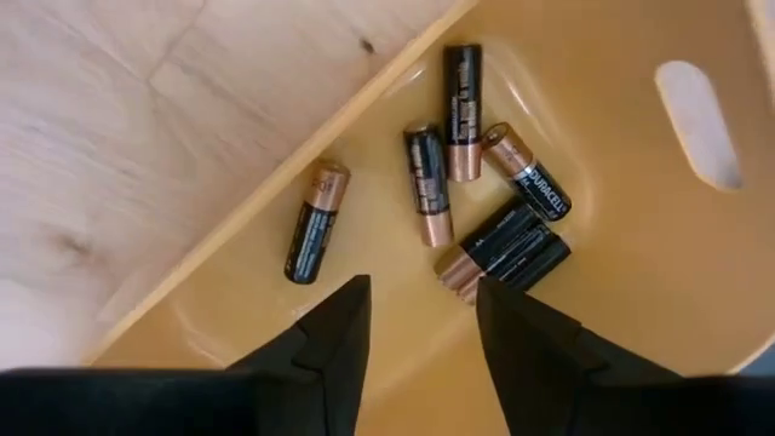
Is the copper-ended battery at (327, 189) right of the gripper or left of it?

Left

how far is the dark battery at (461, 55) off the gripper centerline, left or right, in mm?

Right by 14 millimeters

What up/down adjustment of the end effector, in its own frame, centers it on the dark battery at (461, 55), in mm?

Up by 61 millimeters

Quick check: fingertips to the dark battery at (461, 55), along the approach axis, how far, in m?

0.047 meters

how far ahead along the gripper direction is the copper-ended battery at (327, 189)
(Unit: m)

0.040 meters

